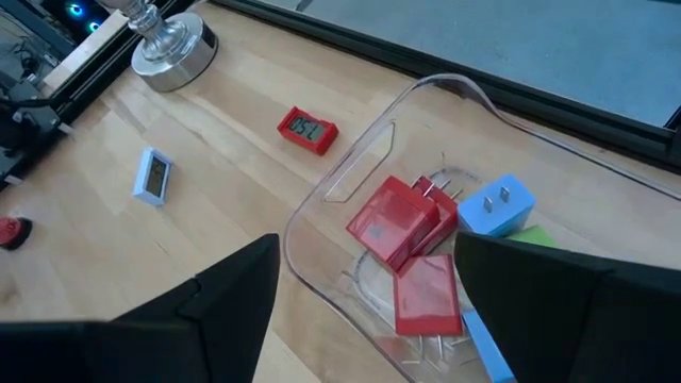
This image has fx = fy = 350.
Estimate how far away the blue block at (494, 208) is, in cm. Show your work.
True size ≈ 3.6 cm
Edge pixels: (483, 188), (509, 233)
Apparent size = sqrt((509 - 483)^2 + (233 - 188)^2) = 52 px
Depth = focal length * true size / apparent size = 350 * 3.6 / 52 = 24.2 cm
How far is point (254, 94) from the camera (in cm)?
44.5
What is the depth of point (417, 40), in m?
1.547
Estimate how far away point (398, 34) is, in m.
1.599
